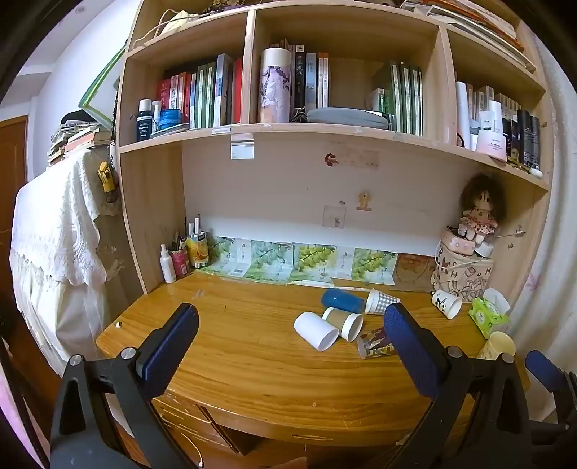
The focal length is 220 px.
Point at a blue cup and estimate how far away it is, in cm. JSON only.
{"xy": [343, 299], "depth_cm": 53.4}
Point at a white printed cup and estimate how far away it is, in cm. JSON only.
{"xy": [447, 303], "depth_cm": 49.2}
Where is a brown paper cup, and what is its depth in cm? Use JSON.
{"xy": [343, 322], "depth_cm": 45.6}
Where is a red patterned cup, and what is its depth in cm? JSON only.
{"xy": [373, 345], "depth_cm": 39.3}
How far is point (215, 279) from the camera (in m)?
0.703
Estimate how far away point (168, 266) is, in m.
0.645
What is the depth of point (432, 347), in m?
0.066
